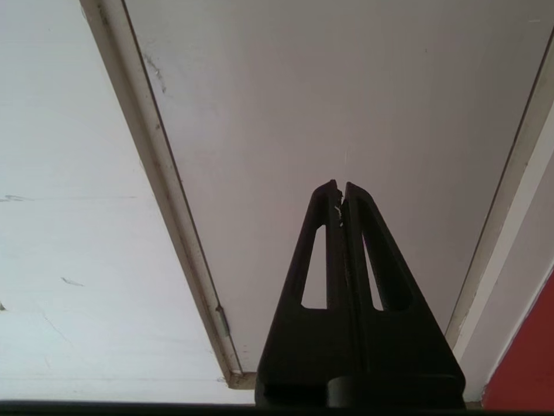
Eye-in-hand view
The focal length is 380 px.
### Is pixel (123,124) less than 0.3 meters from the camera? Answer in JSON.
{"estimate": false}

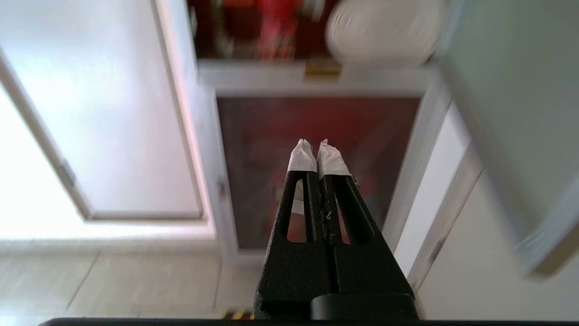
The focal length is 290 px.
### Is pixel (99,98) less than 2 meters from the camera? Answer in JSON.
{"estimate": true}

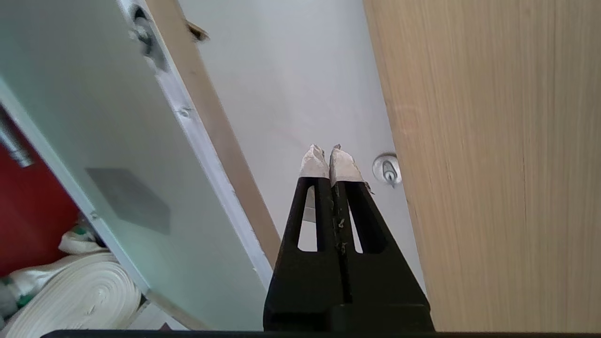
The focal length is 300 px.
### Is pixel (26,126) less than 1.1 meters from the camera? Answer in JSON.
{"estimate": true}

